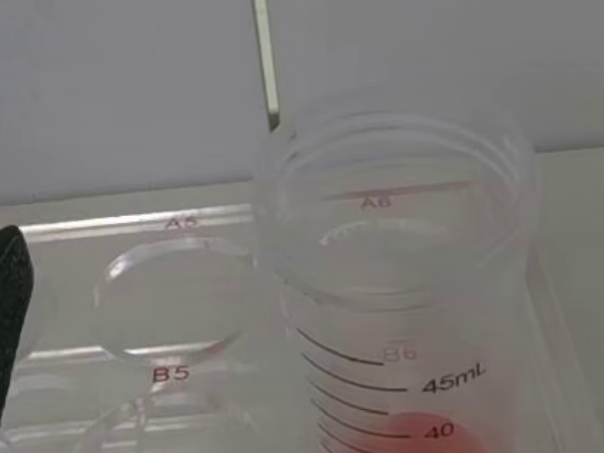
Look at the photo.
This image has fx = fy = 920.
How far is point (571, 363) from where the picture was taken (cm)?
roughly 24.5 cm
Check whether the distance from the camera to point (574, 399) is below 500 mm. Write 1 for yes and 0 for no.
1
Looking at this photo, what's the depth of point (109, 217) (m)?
roughly 0.291 m
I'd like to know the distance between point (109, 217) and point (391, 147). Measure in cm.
roughly 9.1 cm
